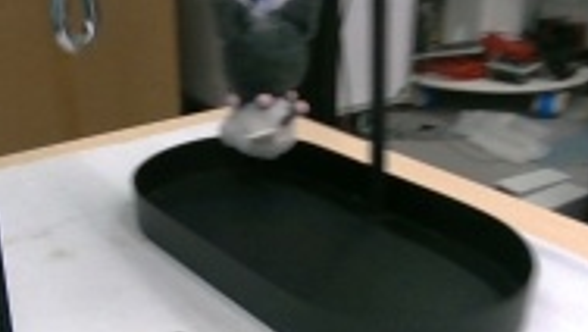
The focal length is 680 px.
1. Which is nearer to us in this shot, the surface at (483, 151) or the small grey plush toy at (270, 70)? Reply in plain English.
Between the surface at (483, 151) and the small grey plush toy at (270, 70), the lens is nearest to the small grey plush toy at (270, 70).
